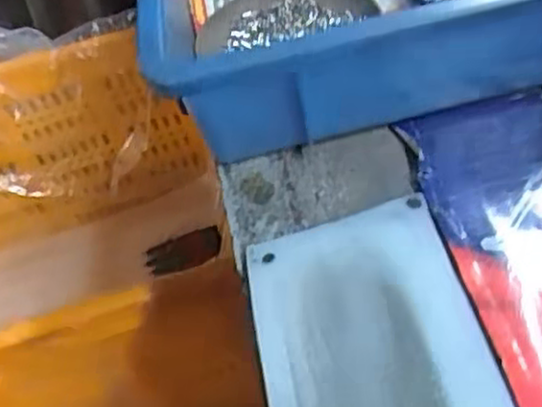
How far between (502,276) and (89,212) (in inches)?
26.70

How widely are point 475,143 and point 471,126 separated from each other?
16 millimetres

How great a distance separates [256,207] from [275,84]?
6.9 centimetres

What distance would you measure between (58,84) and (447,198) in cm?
53.5

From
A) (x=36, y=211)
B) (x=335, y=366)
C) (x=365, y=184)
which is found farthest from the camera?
(x=36, y=211)

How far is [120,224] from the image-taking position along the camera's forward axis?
91.8 centimetres

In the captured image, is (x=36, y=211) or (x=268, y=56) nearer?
(x=268, y=56)

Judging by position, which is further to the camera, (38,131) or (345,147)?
(38,131)

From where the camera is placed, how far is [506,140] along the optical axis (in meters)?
0.373

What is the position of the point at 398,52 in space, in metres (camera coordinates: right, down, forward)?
(0.063, -0.075, 0.343)

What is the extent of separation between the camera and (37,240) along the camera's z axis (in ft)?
3.051

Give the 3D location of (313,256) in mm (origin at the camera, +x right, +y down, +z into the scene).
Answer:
(21, 25, 342)

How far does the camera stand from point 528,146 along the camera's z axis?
1.209 feet

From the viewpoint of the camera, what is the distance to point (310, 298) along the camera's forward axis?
0.326m

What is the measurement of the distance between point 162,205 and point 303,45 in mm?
596

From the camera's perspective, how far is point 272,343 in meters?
0.318

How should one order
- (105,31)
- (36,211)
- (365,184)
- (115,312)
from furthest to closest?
(36,211) → (105,31) → (115,312) → (365,184)

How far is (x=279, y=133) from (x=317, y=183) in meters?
0.034

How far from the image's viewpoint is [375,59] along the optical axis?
0.343 metres

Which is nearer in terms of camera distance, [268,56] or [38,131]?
[268,56]

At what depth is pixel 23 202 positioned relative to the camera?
0.882m

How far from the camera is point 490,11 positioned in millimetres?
332

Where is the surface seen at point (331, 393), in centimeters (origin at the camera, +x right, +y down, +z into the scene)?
(2.6, 7.7, 29.6)
